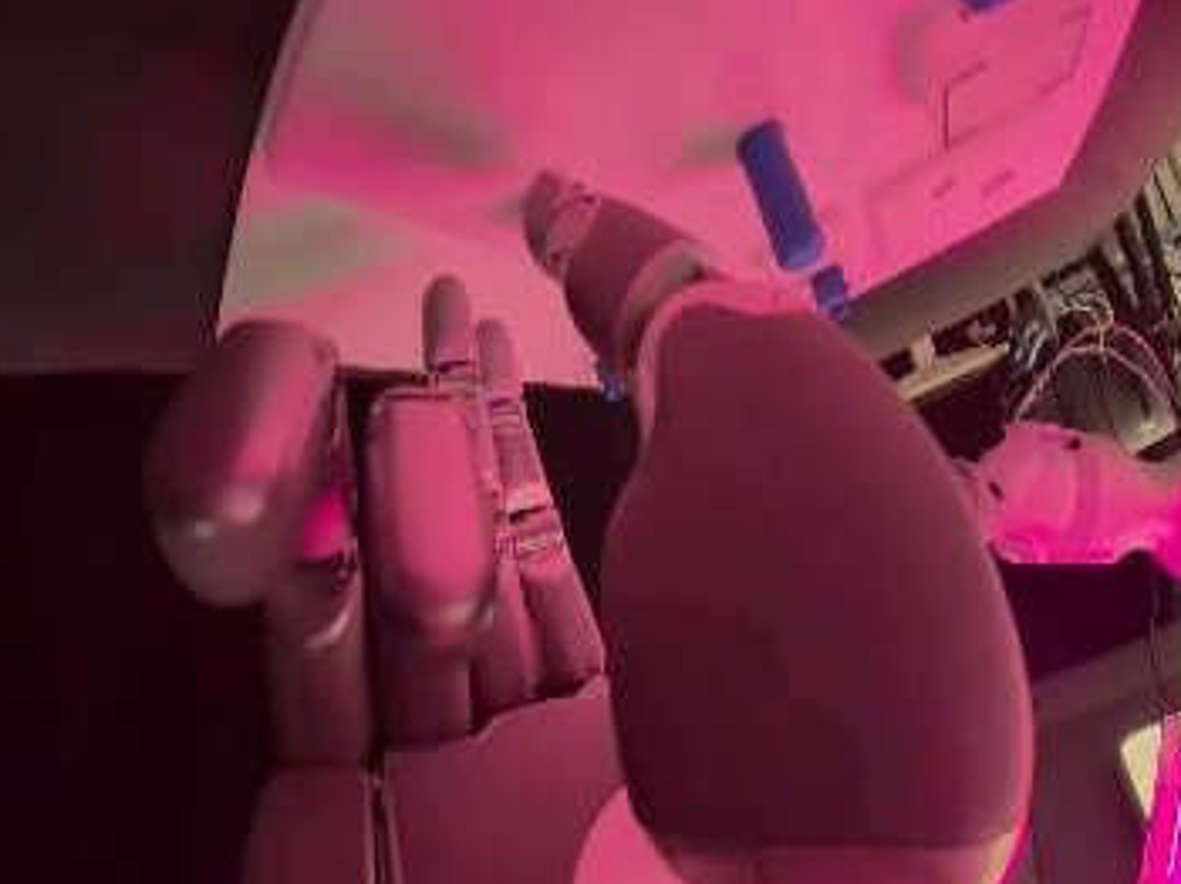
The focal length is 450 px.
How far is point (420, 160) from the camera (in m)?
0.11
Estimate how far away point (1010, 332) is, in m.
1.19
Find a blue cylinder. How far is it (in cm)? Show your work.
Pixel: (781, 200)
Opposite edges: (755, 125), (805, 265)
Span in pixels = √((805 − 755)² + (265 − 125)²) = 149 px
Actual span ≈ 4.1 cm
Depth = focal length × actual span ÷ span in pixels = 450 × 4.1 ÷ 149 = 12.4 cm
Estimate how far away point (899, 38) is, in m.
0.11
